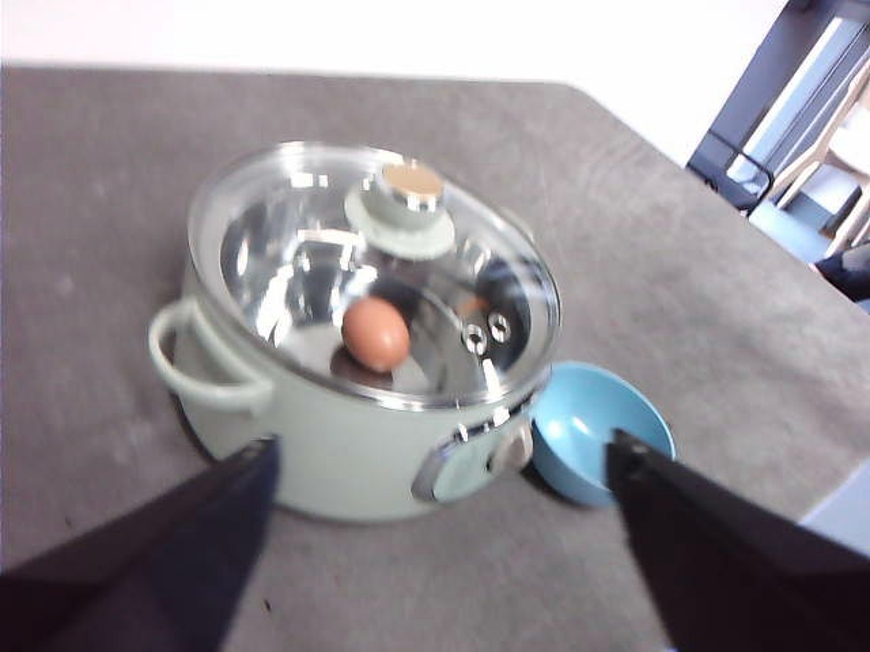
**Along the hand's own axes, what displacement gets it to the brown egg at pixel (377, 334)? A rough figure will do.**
Left: 48 mm, then down: 87 mm, then forward: 294 mm

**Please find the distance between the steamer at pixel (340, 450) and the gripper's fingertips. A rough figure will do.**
216 mm

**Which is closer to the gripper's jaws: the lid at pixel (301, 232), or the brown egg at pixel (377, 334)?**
The brown egg

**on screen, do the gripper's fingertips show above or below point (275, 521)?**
Above

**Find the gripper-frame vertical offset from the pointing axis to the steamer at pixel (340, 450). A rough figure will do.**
Down: 110 mm

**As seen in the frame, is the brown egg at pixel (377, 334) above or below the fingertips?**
Above

